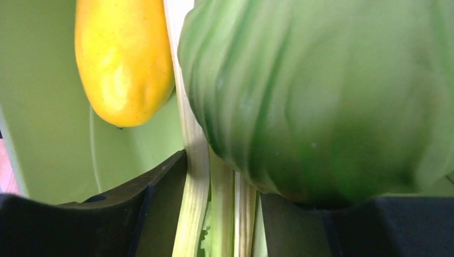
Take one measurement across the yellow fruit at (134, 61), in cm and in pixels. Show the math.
Real size ≈ 5.7 cm
Edges: (77, 64), (171, 60)
Size in the image = √((171 - 77)² + (64 - 60)²) = 94 px
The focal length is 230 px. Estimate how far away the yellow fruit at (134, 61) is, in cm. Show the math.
Distance from the camera = focal length · real size / size in the image = 230 · 5.7 / 94 = 13.9 cm
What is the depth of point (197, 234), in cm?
14.4
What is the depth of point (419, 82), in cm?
6.6
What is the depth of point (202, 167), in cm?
13.6
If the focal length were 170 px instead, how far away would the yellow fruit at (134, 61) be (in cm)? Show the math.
Distance from the camera = focal length · real size / size in the image = 170 · 5.7 / 94 = 10.3 cm
